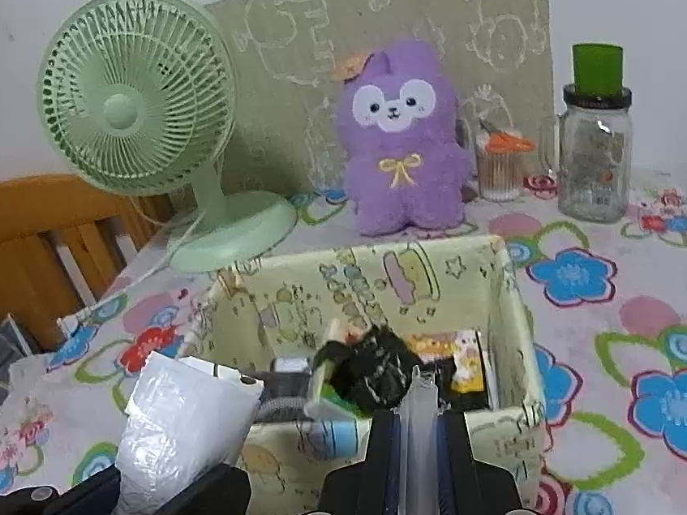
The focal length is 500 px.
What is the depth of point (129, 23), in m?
0.339
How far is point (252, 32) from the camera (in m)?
0.539
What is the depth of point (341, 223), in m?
0.577
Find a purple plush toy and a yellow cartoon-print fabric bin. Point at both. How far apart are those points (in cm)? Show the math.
Purple plush toy: at (407, 167), depth ~ 50.2 cm
Yellow cartoon-print fabric bin: at (272, 306), depth ~ 35.0 cm
Gap across the image ~ 17.0 cm
Depth gap = 50.2 - 35.0 = 15.2 cm
Distance = sqrt(gap across the image**2 + depth gap**2) = sqrt(17.0**2 + 15.2**2) = 22.8 cm
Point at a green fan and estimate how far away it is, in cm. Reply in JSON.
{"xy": [136, 87], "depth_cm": 36.7}
